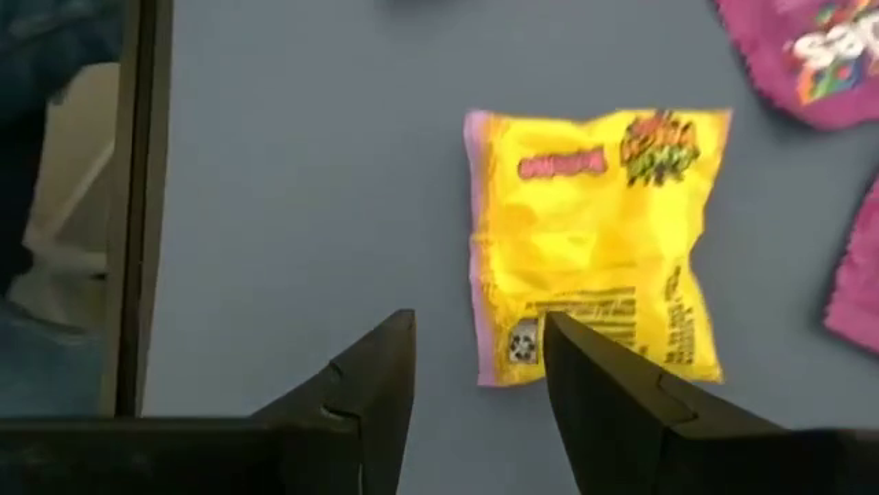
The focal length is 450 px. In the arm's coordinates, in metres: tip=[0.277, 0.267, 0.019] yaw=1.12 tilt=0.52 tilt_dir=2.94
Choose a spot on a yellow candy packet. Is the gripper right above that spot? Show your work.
Yellow candy packet: at (591, 187)
Where the gripper would land: (488, 323)
Error right in the image ≈ 0.029 m
Error up in the image ≈ 0.037 m
Image right, in the arm's axes = (cos(yaw), sin(yaw)) = (cos(1.12), sin(1.12)) = (0.436, 0.900)
Image up, in the arm's axes = (-sin(yaw), cos(yaw)) = (-0.900, 0.436)
Move = error right × image right + error up × image up = 0.029 × (0.436, 0.900) + 0.037 × (-0.900, 0.436) = (-0.021, 0.042) m
New position = tip + move = (0.277, 0.267) + (-0.021, 0.042) = (0.256, 0.309) m
Length of the move = √((-0.021)² + 0.042²) = 0.047 m
Lined up (within 0.02 m)? 0.047 ≥ 0.02, so no
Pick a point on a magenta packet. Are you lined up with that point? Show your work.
Magenta packet: at (806, 40)
Where the gripper would land: (488, 323)
Error right in the image ≈ 0.098 m
Error up in the image ≈ 0.085 m
Image right, in the arm's axes = (cos(yaw), sin(yaw)) = (cos(1.12), sin(1.12)) = (0.436, 0.900)
Image up, in the arm's axes = (-sin(yaw), cos(yaw)) = (-0.900, 0.436)
Move = error right × image right + error up × image up = 0.098 × (0.436, 0.900) + 0.085 × (-0.900, 0.436) = (-0.034, 0.125) m
New position = tip + move = (0.277, 0.267) + (-0.034, 0.125) = (0.243, 0.392) m
Length of the move = √((-0.034)² + 0.125²) = 0.130 m
Lined up (within 0.02 m)? 0.130 ≥ 0.02, so no
